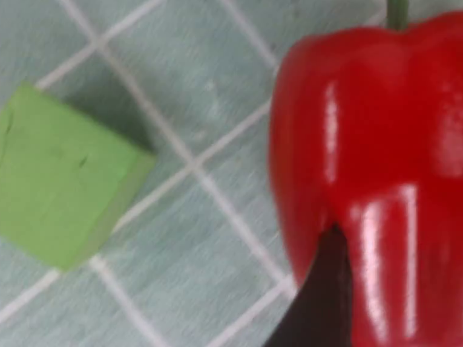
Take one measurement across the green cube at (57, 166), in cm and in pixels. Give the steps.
Real span ≈ 3.6 cm
Edges: (12, 241), (88, 117)
Span in pixels = √((88 - 12)² + (241 - 117)²) = 145 px
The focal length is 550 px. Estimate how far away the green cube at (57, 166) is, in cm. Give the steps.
Distance from the camera = focal length · real span / span in pixels = 550 · 3.6 / 145 = 13.7 cm
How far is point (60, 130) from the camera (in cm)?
13.9
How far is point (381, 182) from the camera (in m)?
0.12
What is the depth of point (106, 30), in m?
0.18
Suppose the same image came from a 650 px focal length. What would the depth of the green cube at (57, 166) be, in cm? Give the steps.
Distance from the camera = focal length · real span / span in pixels = 650 · 3.6 / 145 = 16.1 cm
